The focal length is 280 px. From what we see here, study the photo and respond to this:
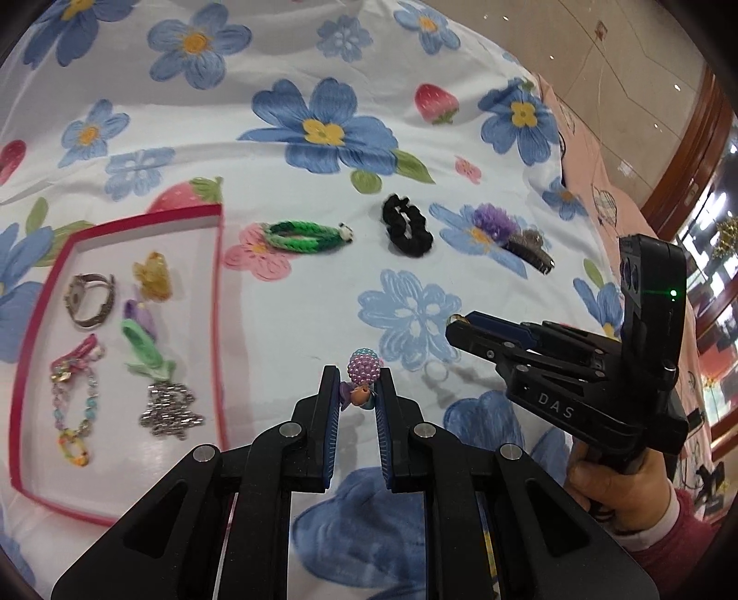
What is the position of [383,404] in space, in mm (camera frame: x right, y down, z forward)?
(9, 34, 94)

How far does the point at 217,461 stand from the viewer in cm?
6.2

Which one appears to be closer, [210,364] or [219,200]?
[210,364]

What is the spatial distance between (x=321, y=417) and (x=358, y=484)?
0.302 feet

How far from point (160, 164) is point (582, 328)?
0.65 metres

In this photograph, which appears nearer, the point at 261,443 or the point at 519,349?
the point at 261,443

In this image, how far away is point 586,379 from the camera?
0.371ft

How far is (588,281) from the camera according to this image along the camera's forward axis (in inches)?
18.13

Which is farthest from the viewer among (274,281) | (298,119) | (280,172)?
(298,119)

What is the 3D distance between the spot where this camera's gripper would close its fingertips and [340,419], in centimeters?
7.1

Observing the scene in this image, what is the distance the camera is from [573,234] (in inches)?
19.34

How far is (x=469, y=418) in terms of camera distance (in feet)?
0.61

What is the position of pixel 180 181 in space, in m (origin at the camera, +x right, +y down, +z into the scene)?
(-0.229, -0.161, 0.296)

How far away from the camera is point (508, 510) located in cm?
4.8

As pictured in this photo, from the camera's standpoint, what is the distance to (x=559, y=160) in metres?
0.51

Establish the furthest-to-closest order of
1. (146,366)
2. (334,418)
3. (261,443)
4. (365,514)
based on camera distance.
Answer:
(146,366)
(365,514)
(334,418)
(261,443)

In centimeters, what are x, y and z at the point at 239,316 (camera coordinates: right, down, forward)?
(-9.4, 1.0, 21.8)

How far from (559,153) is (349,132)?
529mm

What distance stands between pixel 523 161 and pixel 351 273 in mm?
609

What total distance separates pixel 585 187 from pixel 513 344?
662mm

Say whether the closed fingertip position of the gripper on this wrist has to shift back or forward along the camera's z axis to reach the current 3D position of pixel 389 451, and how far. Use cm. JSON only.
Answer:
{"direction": "back", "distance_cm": 5.7}

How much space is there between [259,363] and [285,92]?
0.46 meters

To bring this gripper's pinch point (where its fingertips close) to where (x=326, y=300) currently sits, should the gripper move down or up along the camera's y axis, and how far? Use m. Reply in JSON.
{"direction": "up", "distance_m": 0.038}

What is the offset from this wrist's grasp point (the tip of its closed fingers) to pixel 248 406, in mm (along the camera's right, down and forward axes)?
(-73, 35, 45)

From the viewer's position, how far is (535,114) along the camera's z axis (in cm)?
49.7

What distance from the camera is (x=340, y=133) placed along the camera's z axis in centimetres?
44.1

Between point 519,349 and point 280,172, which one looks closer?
point 519,349
